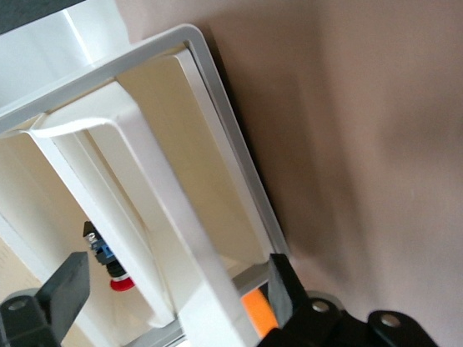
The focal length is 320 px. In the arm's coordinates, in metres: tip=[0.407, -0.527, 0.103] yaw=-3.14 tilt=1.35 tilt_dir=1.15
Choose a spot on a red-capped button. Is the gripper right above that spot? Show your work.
Red-capped button: pixel (121, 284)
Where the gripper would land: (345, 172)
Offset right in the picture ≈ -0.029 m
Offset up in the picture ≈ -0.198 m
Picture right, in the arm's axes = (cos(yaw), sin(yaw)) = (cos(-3.14), sin(-3.14)) = (-1.000, -0.002)
Picture up, in the arm's axes = (-sin(yaw), cos(yaw)) = (0.002, -1.000)
Move = offset right × picture right + offset up × picture up = -0.029 × (-1.000, -0.002) + (-0.198) × (0.002, -1.000) = (0.029, 0.198) m
Target = tip + move = (0.407, -0.527) + (0.029, 0.198) = (0.436, -0.329) m
Length of the move = √(0.029² + 0.198²) = 0.200 m
Lined up (within 0.02 m)? 0.200 ≥ 0.02, so no
